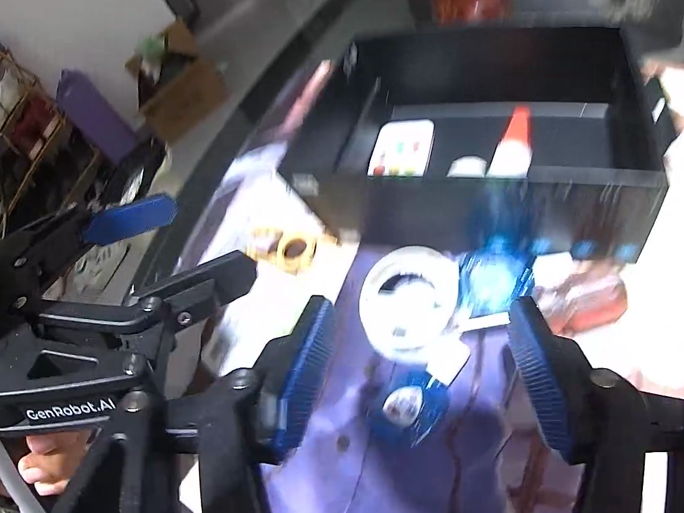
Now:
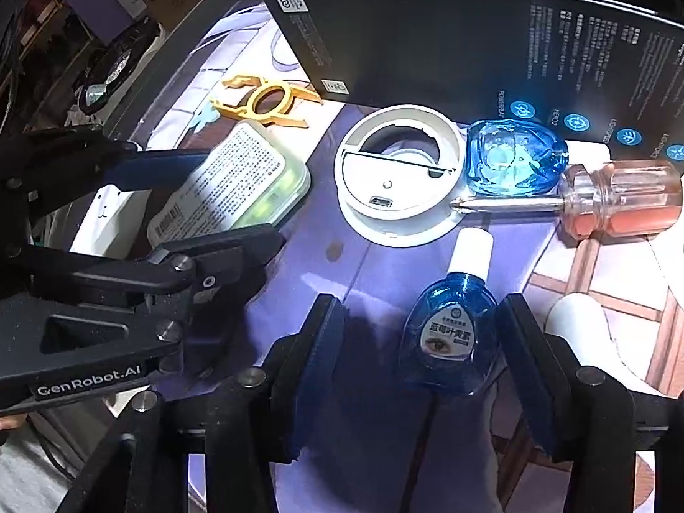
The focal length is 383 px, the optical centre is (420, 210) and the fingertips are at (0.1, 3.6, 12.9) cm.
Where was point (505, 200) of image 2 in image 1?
[491, 318]
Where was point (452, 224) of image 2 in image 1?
[455, 341]
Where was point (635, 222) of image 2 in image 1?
[593, 318]
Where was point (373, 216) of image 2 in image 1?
[395, 346]
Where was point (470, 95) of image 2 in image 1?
[456, 231]
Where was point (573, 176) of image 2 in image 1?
[539, 294]
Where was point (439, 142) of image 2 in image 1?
[436, 284]
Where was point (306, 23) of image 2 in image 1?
[316, 199]
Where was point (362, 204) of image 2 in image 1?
[385, 338]
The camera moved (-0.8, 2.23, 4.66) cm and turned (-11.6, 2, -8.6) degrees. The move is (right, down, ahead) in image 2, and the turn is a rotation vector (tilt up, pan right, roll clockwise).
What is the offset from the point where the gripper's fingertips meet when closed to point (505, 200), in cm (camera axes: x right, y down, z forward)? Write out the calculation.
Match in image 1: (491, 318)
Lens distortion: too large to triangulate
Depth ≈ 13.1 cm
Right of the camera = (x − centre x) × depth ÷ focal length = (505 − 420) × 13.1 ÷ 383 = 2.9 cm
Down from the camera = (y − centre y) × depth ÷ focal length = (200 − 210) × 13.1 ÷ 383 = -0.3 cm
From the fingertips = (right, down, depth) − fingertips = (2.9, -0.3, 13.1) − (0.1, 3.6, 12.9) = (2.8, -3.9, 0.2) cm
Is that point where the fingertips would close? no
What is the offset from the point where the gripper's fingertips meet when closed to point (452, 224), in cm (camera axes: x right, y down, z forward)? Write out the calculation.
Match in image 1: (455, 341)
Lens distortion: too large to triangulate
Depth ≈ 14.1 cm
Right of the camera = (x − centre x) × depth ÷ focal length = (452 − 420) × 14.1 ÷ 383 = 1.2 cm
Down from the camera = (y − centre y) × depth ÷ focal length = (224 − 210) × 14.1 ÷ 383 = 0.5 cm
From the fingertips = (right, down, depth) − fingertips = (1.2, 0.5, 14.1) − (0.1, 3.6, 12.9) = (1.1, -3.1, 1.2) cm
Is that point where the fingertips would close? no
